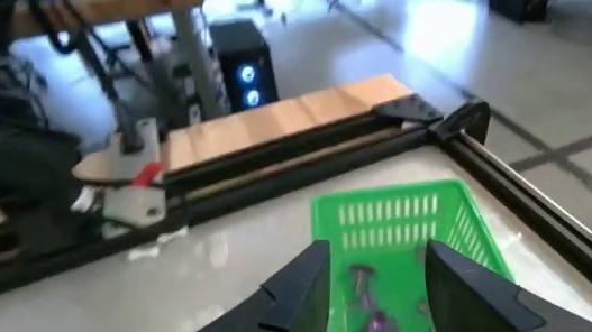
Along the approach vector, what's the offset from the TCP to the green basket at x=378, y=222 (inches)? Just the number. 6.3
